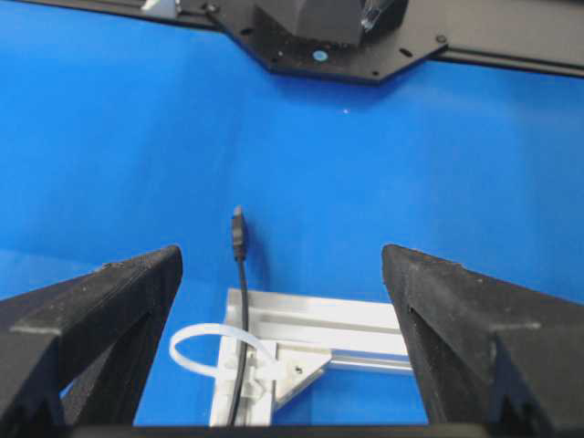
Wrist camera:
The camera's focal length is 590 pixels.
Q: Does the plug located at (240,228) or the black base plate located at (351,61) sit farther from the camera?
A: the black base plate
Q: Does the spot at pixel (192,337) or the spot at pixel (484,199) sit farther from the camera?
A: the spot at pixel (484,199)
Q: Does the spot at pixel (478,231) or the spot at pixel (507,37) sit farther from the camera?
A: the spot at pixel (507,37)
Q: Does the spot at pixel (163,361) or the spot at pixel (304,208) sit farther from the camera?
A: the spot at pixel (304,208)
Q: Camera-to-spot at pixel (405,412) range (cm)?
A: 31.4 cm
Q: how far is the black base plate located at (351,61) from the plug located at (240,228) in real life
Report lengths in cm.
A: 18.0 cm
